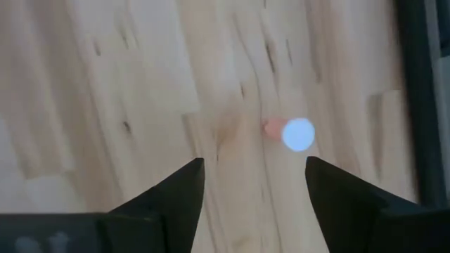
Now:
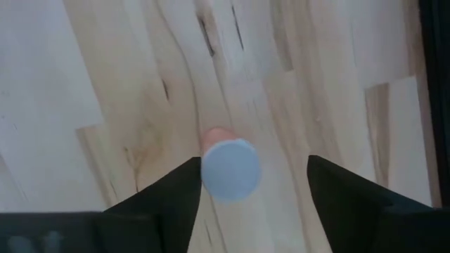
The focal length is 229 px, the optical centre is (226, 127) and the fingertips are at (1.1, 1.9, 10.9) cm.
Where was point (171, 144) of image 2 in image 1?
[242, 128]
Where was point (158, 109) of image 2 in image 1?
[236, 105]
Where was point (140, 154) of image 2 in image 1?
[221, 135]
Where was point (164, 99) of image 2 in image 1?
[240, 99]
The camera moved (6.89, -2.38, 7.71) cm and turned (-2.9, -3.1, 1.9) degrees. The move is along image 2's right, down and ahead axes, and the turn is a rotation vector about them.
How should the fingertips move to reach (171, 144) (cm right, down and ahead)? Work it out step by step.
In image 1: (242, 128)
Lens distortion: small
With the camera's turn undone = (242, 128) rotated by (2.9, 3.1, -1.9) degrees = (254, 116)
Shift in x = 254 - 171 = 83 px
Pixels from centre = 254 - 226 = 28 px
Depth = (focal length × move right - pixels from centre × move ahead) / shift = (229 × 6.89 - 28 × 7.71) / 83 = (1577.81 - 215.88) / 83 = 1361.93 / 83 = 16.4 cm
Right of the camera = (x - centre x) × depth / focal length = (171 - 226) × 16.4 / 229 = -3.9 cm
Down from the camera = (y - centre y) × depth / focal length = (144 - 127) × 16.4 / 229 = 1.2 cm
Offset = (right, down, depth) - fingertips = (-3.9, 1.2, 16.4) - (1.1, 1.9, 10.9) = (-5.0, -0.7, 5.5) cm
Between the fingers? no
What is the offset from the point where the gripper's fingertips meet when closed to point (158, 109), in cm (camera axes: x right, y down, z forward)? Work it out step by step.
In image 1: (236, 105)
Lens distortion: small
With the camera's turn undone = (236, 105) rotated by (2.9, 3.1, -1.9) degrees = (248, 93)
Shift in x = 248 - 158 = 90 px
Pixels from centre = 248 - 226 = 22 px
Depth = (focal length × move right - pixels from centre × move ahead) / shift = (229 × 6.89 - 22 × 7.71) / 90 = (1577.81 - 169.62) / 90 = 1408.19 / 90 = 15.6 cm
Right of the camera = (x - centre x) × depth / focal length = (158 - 226) × 15.6 / 229 = -4.6 cm
Down from the camera = (y - centre y) × depth / focal length = (109 - 127) × 15.6 / 229 = -1.2 cm
Offset = (right, down, depth) - fingertips = (-4.6, -1.2, 15.6) - (1.1, 1.9, 10.9) = (-5.7, -3.1, 4.7) cm
Between the fingers? no
